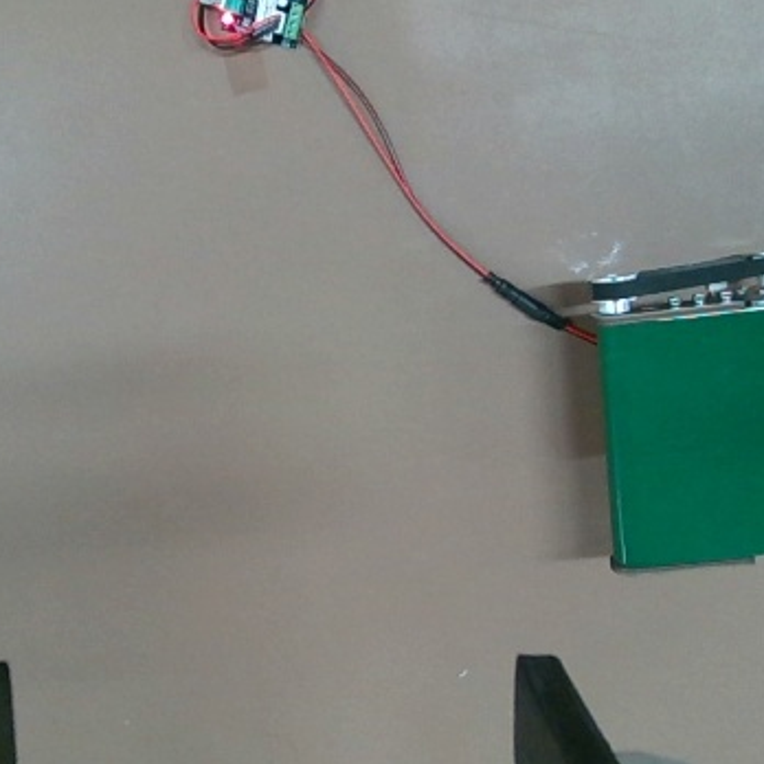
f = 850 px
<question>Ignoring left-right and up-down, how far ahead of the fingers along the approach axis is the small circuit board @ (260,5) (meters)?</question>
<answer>0.375m.</answer>
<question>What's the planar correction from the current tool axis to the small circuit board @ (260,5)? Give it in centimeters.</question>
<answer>2.9cm left and 24.4cm up.</answer>
